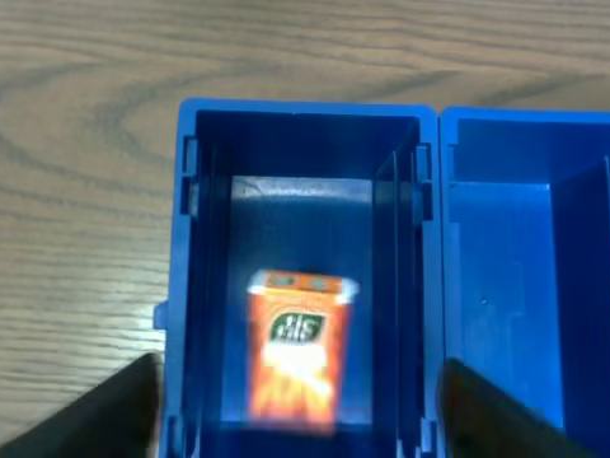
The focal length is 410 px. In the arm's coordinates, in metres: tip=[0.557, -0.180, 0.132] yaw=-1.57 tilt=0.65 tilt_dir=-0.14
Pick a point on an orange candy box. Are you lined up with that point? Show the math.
Orange candy box: pixel (300, 356)
Spot straight below the gripper: (284, 347)
Offset right in the image ≈ 0.007 m
Offset up in the image ≈ -0.003 m
Image right, in the arm's axes = (cos(yaw), sin(yaw)) = (cos(-1.57), sin(-1.57)) = (0.001, -1.000)
Image up, in the arm's axes = (-sin(yaw), cos(yaw)) = (1.000, 0.001)
Move = offset right × image right + offset up × image up = 0.007 × (0.001, -1.000) + (-0.003) × (1.000, 0.001) = (-0.003, -0.007) m
New position = tip + move = (0.557, -0.180) + (-0.003, -0.007) = (0.554, -0.187) m
Length of the move = √((-0.003)² + (-0.007)²) = 0.008 m
Lined up (within 0.02 m)? 0.008 < 0.02, so yes
